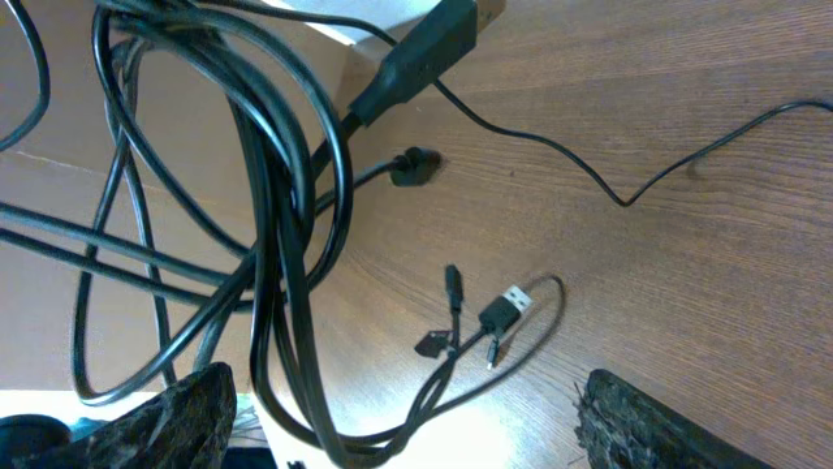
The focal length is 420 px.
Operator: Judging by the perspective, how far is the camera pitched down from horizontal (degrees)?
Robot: Around 34°.
